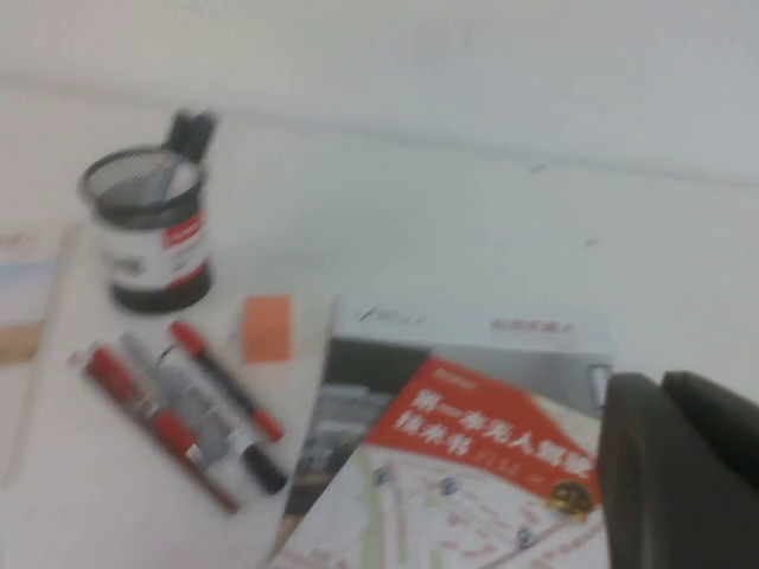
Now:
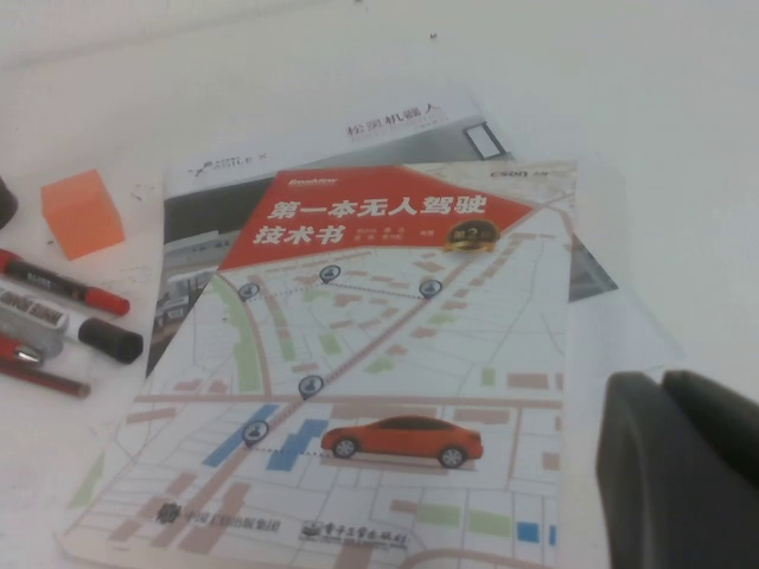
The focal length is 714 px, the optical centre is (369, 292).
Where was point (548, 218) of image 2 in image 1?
hidden
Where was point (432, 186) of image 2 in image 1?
[551, 430]
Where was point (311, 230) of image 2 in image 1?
[443, 432]
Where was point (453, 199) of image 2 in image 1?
[565, 452]
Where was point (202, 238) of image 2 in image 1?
[353, 391]
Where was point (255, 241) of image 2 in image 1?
[397, 423]
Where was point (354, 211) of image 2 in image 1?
[482, 427]
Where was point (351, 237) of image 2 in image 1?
[474, 455]
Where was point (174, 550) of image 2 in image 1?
out of view
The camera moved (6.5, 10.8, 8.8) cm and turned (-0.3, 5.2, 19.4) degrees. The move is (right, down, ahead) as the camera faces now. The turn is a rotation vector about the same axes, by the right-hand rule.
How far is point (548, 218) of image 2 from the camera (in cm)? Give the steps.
Match in image 1: hidden, so can't triangulate
Depth by eye ≈ 35.2 cm
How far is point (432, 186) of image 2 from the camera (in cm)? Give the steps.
Match in image 1: (551, 430)
Lens distortion: small
With the camera's turn undone = (551, 430) rotated by (0.3, -5.2, -19.4) degrees = (518, 367)
Shift in y = 367 − 186 = 181 px
Pixels from centre = 367 − 292 = 75 px
Depth = (focal length × move down − pixels from centre × move ahead) / shift = (714 × 10.8 − 75 × 8.8) / 181 = (7711.2 − 660) / 181 = 7051.2 / 181 = 39.0 cm
